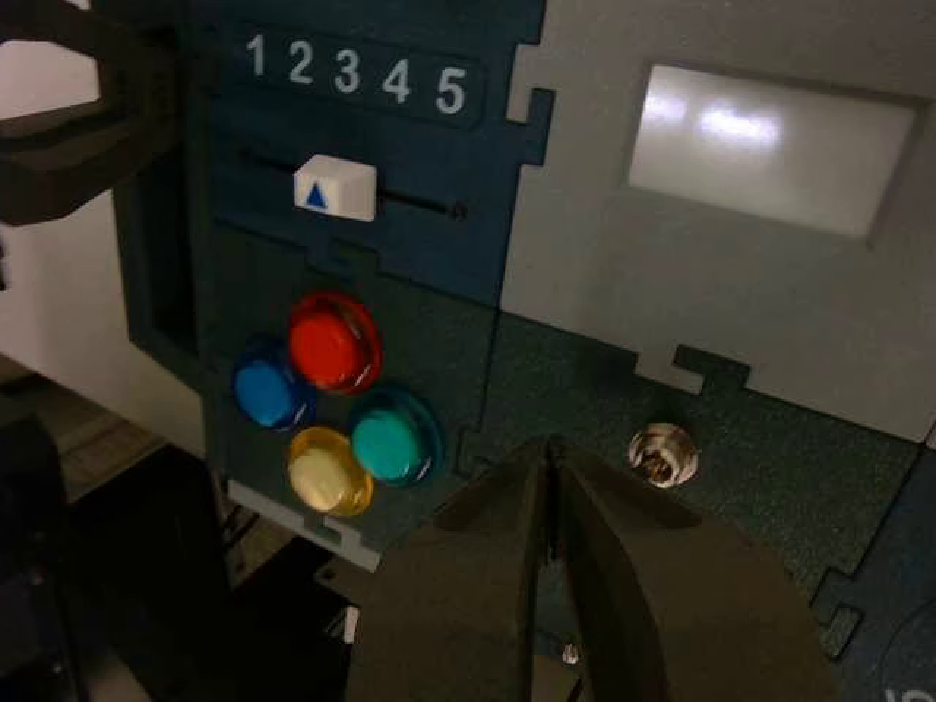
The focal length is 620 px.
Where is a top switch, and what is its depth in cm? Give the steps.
Pixel: (664, 455)
Edges: (639, 428), (689, 479)
Span in pixels = sqrt((689 - 639)^2 + (479 - 428)^2) = 71 px
Real span ≈ 1.7 cm
Depth = focal length * real span / span in pixels = 620 * 1.7 / 71 = 14.8 cm
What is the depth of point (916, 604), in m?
0.14
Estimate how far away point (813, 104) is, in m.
0.12
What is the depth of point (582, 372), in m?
0.16
